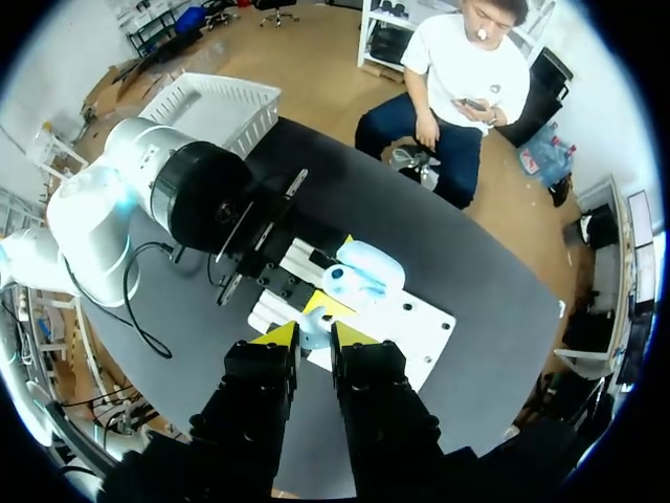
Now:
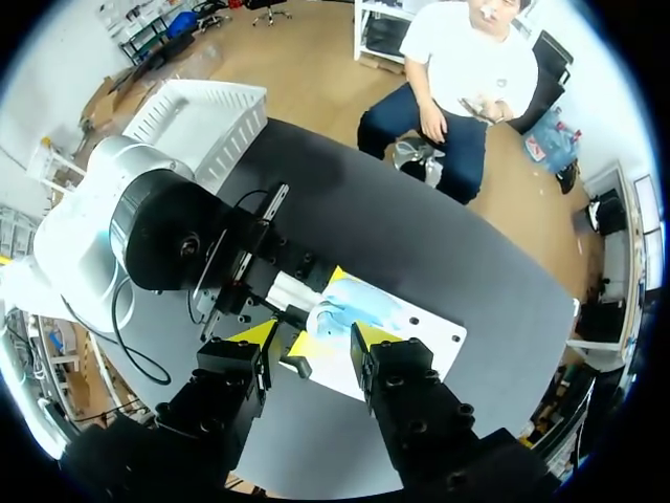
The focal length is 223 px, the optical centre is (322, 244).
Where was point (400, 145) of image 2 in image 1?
[397, 151]
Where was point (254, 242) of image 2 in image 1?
[279, 212]
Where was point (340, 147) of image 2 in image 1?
[343, 146]
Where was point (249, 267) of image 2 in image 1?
[269, 237]
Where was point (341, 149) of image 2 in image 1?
[344, 148]
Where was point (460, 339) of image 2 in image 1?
[449, 326]
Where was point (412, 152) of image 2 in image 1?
[409, 159]
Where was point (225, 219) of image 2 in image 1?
[254, 192]
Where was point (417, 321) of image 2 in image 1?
[410, 307]
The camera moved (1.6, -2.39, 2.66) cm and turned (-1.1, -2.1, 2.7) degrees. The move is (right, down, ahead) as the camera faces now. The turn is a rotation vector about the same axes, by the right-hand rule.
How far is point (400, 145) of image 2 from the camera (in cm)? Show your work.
In image 1: (397, 151)
Lens distortion: too large to triangulate
Estimated depth ≈ 116.7 cm
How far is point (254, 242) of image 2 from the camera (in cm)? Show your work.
In image 1: (279, 212)
Lens distortion: small
Without the rotation = (279, 212) rotated by (1.1, 2.1, -2.7) degrees = (286, 210)
Shift in x = 286 - 254 = 32 px
Pixels from centre = 286 - 322 = -36 px
Depth = (focal length × move right - pixels from centre × move ahead) / shift = (223 × 1.6 - (-36) × 2.66) / 32 = (356.8 - (-95.76)) / 32 = 452.56 / 32 = 14.1 cm
